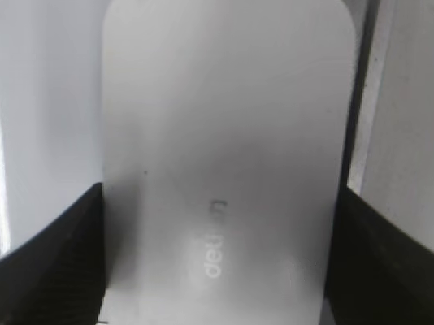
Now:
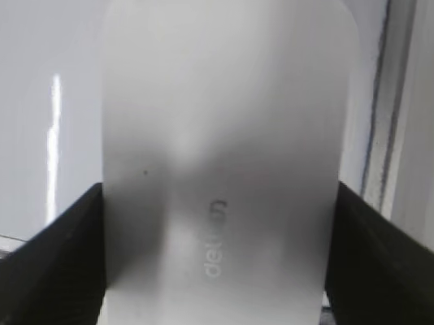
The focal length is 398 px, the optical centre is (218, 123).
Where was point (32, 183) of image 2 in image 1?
out of view
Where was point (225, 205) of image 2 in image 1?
moved
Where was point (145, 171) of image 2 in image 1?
moved
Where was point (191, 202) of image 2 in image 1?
moved
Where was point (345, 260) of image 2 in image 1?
on the gripper
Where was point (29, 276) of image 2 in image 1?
on the gripper
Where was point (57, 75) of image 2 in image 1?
out of view
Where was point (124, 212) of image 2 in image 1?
moved
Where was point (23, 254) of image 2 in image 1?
on the gripper
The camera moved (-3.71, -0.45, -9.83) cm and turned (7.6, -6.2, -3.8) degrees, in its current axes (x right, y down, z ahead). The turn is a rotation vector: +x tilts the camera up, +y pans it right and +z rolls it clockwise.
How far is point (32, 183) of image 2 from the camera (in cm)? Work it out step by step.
Same point in image 1: out of view, so can't triangulate
Depth ≈ 27.9 cm
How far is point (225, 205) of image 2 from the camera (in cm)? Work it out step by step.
Same point in image 1: it moved, so can't triangulate
Depth ≈ 10.3 cm
